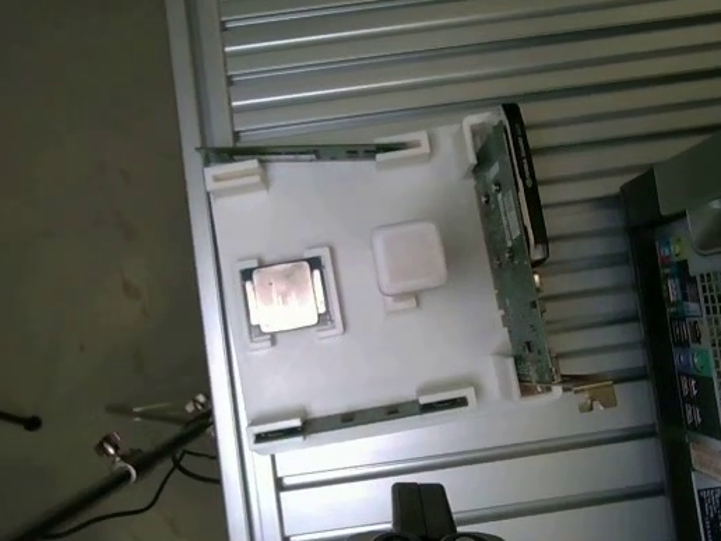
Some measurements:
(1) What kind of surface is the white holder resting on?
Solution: a slatted metal table
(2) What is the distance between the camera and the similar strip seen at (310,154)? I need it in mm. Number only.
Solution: 362
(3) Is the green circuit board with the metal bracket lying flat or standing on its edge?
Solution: standing on its edge
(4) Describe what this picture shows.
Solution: A white holder with a processor chip, thin memory-like sticks and a larger circuit board sits on a slatted metal table, with part of a computer case at the right.
